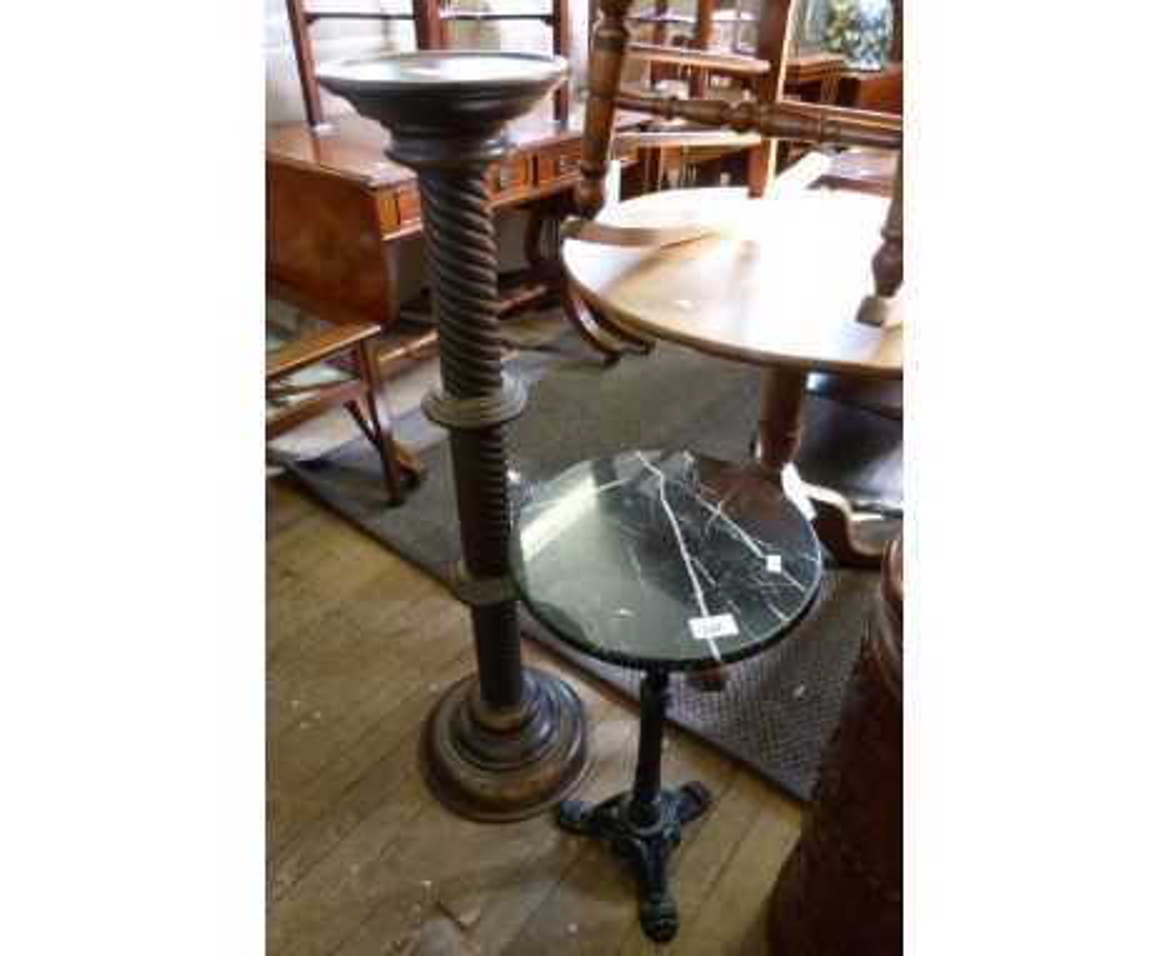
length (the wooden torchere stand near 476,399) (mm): 1071
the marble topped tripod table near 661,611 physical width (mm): 376
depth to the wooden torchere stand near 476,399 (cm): 133.7
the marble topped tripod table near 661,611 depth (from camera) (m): 1.208
